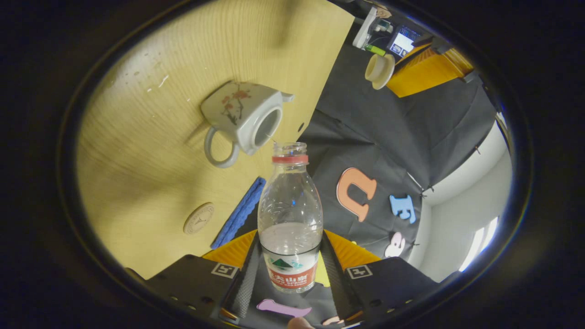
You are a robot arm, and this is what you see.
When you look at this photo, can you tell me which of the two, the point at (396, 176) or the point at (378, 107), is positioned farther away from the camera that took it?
point at (396, 176)
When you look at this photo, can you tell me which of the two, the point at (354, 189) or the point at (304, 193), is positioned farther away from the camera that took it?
point at (354, 189)
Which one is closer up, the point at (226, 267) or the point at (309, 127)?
point at (226, 267)
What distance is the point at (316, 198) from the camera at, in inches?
4.5
